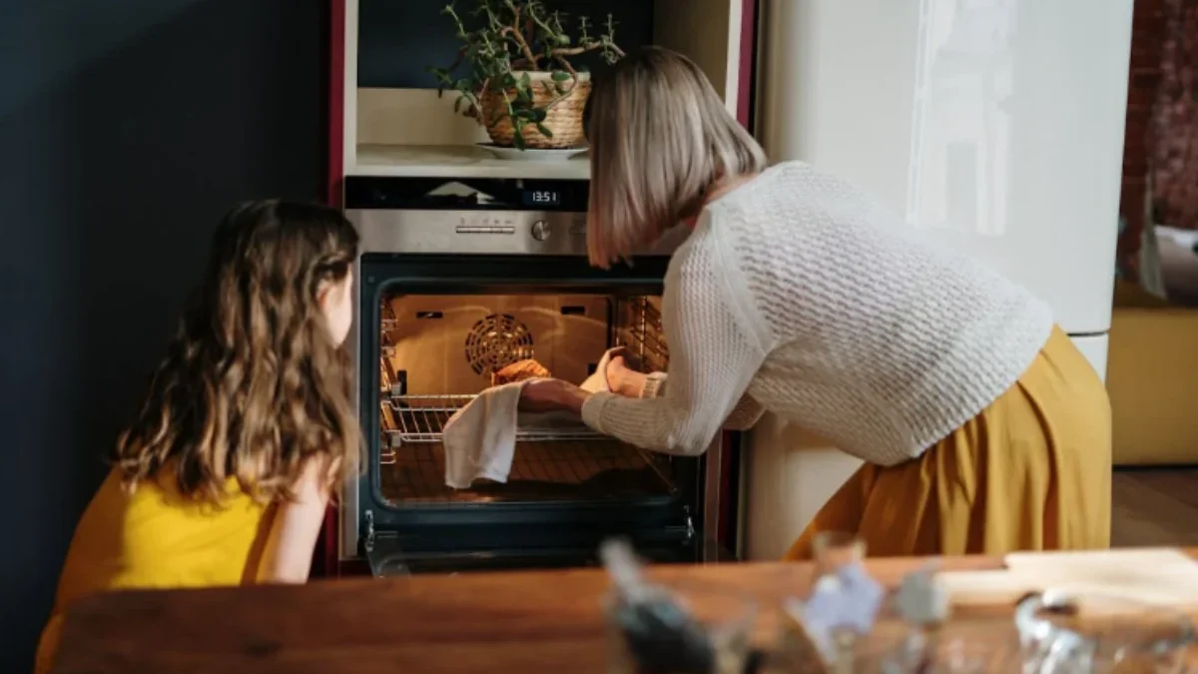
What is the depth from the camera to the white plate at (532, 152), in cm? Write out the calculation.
Opposite edges: (477, 146), (587, 151)
Physical span across the line of sight ≈ 18.1 cm
Span in the image = √((587 − 477)² + (151 − 146)²) = 110 px
Focal length ≈ 1550 px
Distance = focal length × physical span / span in the image = 1550 × 18.1 / 110 = 255.0 cm
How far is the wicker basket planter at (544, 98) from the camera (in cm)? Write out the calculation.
Opposite edges: (481, 108), (584, 108)
Physical span across the line of sight ≈ 17.2 cm
Span in the image = 584 − 481 = 103 px
Distance = focal length × physical span / span in the image = 1550 × 17.2 / 103 = 258.8 cm
